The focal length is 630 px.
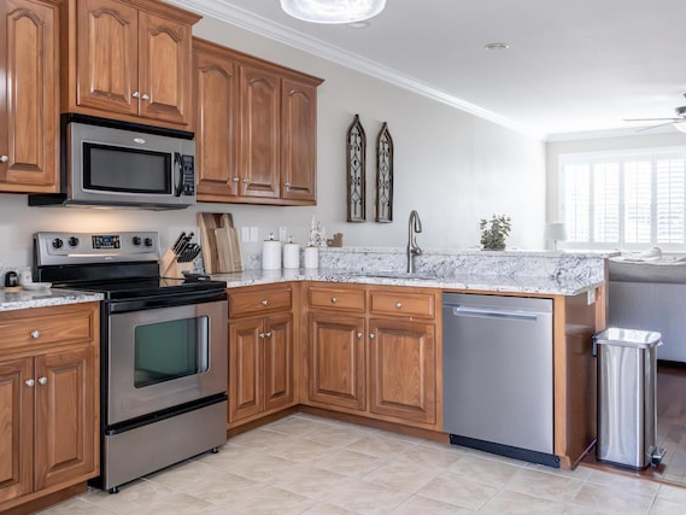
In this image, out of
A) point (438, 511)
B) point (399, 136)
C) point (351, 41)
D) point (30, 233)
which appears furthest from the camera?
point (399, 136)

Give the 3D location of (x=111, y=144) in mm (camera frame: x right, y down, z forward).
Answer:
(-1125, -551, 3036)

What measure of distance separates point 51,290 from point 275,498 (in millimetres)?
1374

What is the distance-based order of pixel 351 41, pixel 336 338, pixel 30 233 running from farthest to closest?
pixel 351 41, pixel 336 338, pixel 30 233

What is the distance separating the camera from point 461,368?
3.29 m

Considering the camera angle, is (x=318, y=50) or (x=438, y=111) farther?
(x=438, y=111)

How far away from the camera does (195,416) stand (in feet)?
10.3

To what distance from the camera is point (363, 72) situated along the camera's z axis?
17.9ft

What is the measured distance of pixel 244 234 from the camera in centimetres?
431

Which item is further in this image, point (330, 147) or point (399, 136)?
point (399, 136)

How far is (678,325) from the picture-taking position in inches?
205

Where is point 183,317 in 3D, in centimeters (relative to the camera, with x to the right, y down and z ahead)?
(-78, 30, 308)

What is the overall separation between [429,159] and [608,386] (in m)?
3.81

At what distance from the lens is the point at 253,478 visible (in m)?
2.97

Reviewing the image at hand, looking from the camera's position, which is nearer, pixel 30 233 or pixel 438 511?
pixel 438 511

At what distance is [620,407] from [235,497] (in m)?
1.89

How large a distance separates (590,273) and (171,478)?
7.86 ft

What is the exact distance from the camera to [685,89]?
6722 millimetres

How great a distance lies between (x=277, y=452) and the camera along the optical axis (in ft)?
10.9

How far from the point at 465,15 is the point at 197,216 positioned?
7.46ft

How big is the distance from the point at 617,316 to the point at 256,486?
384cm

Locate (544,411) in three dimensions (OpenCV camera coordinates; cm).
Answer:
(98, 75, 304)

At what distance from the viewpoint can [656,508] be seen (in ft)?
8.59
